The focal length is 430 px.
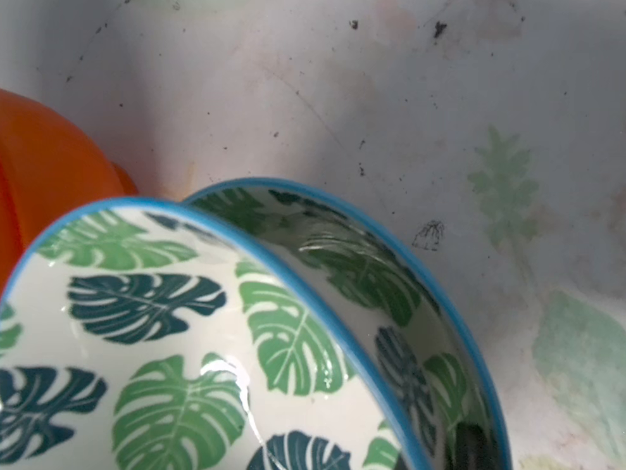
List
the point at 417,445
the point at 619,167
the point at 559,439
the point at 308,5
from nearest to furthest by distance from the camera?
the point at 417,445, the point at 619,167, the point at 559,439, the point at 308,5

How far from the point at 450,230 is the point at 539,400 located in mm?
59

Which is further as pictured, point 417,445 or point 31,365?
point 31,365

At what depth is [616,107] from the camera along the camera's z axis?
0.331 feet

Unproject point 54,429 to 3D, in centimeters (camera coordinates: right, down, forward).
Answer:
(-6.6, 4.8, 14.2)

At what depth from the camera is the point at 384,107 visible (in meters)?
0.14

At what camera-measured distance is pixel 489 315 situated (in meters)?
0.13

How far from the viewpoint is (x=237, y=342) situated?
14.8cm

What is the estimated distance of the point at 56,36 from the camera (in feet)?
0.77

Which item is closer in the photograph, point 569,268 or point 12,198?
point 569,268

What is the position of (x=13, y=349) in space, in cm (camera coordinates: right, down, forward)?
(-7.3, 2.6, 13.6)

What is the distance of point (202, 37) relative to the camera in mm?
183

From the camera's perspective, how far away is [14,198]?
0.521 feet

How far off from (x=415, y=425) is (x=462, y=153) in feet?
0.29

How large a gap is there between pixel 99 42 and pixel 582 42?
206 mm

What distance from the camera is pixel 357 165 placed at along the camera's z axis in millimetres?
153

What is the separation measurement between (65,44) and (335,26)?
0.15 meters

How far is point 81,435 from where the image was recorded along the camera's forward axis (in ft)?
0.47

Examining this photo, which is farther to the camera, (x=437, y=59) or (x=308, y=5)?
(x=308, y=5)

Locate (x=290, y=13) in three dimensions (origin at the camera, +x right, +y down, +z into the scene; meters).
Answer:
(-0.007, -0.076, 0.158)

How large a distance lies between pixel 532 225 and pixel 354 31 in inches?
3.40

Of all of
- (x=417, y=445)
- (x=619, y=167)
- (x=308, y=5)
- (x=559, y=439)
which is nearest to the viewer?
(x=417, y=445)

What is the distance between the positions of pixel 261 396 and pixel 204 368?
0.02 meters
